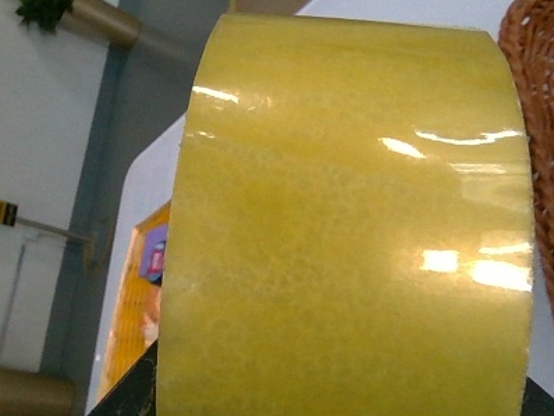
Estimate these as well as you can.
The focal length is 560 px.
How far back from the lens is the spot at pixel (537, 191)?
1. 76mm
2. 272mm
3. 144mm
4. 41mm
2
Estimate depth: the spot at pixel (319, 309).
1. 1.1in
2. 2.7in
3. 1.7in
2
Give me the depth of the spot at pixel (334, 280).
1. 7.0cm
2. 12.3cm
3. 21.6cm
1
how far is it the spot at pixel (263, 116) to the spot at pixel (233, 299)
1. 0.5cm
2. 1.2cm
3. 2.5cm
3
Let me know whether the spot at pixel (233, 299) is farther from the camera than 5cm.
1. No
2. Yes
2
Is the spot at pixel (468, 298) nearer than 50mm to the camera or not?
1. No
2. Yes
1
